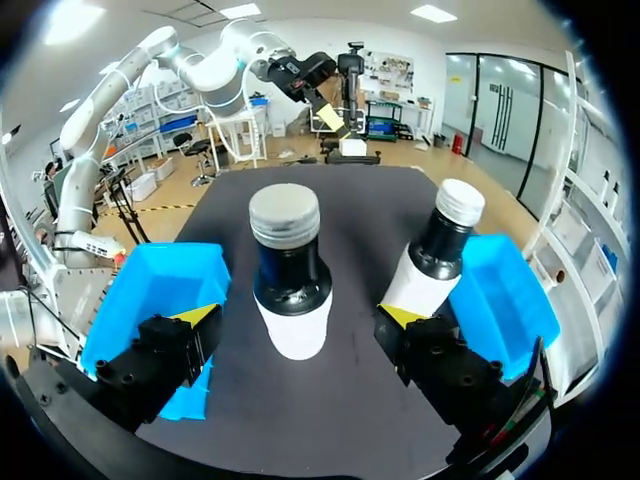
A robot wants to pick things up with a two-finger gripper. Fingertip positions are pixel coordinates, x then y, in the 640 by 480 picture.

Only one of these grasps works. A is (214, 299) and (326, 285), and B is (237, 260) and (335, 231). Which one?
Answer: B

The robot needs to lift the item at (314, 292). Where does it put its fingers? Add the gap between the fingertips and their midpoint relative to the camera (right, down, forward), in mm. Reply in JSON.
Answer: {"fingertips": [[239, 253], [336, 244]], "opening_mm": 59, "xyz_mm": [-12, 9, 126]}

